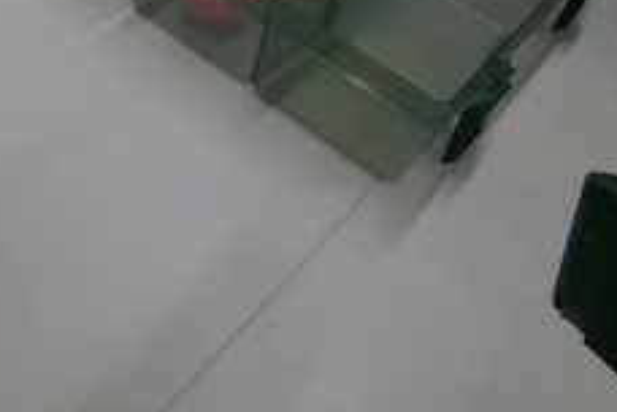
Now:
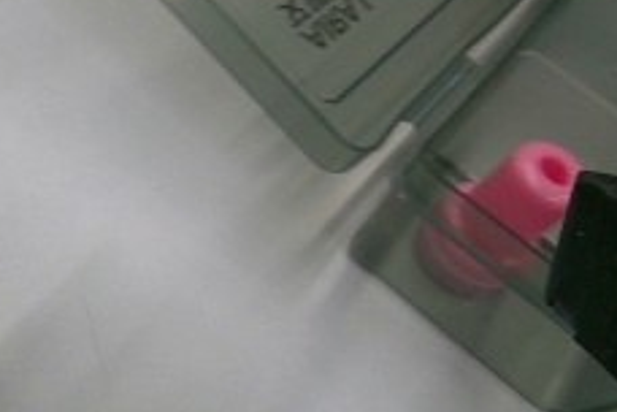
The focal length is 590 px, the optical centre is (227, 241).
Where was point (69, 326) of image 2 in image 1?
out of view
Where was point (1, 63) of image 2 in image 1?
out of view
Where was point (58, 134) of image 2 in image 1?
out of view
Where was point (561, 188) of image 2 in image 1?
out of view
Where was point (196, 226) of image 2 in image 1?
out of view
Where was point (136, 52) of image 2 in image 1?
out of view
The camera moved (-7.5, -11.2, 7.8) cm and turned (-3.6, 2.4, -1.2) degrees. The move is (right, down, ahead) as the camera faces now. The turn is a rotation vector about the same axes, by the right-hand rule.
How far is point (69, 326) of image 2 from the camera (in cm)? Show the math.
In image 1: out of view, so can't triangulate
Depth ≈ 12.7 cm
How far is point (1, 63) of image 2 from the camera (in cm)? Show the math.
In image 1: out of view, so can't triangulate
Depth ≈ 15.7 cm
